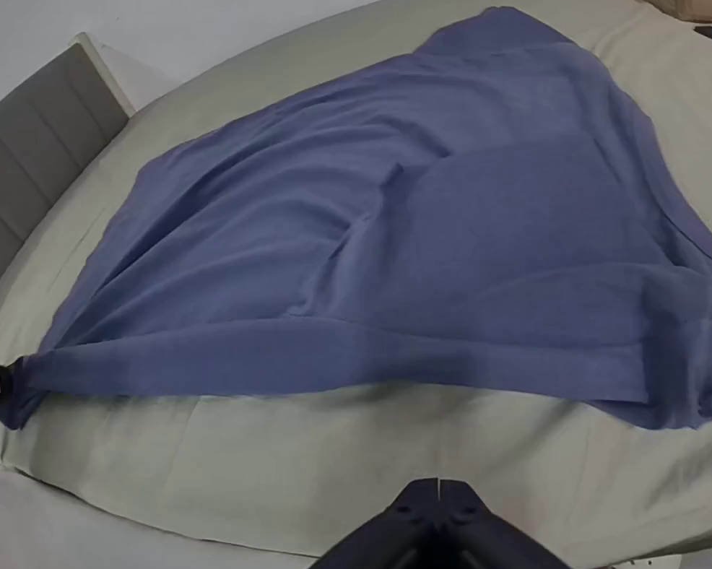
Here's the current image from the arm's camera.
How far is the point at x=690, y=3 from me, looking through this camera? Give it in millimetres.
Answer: I'd estimate 367 mm.
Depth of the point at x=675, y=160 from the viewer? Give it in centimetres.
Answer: Approximately 22.4 cm.
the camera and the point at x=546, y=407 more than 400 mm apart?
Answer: no
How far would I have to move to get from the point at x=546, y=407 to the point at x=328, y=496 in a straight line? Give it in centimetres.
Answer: It comes to 10.9 cm.
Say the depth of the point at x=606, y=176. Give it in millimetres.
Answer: It's 230 mm away.
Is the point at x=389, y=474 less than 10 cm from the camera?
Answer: no
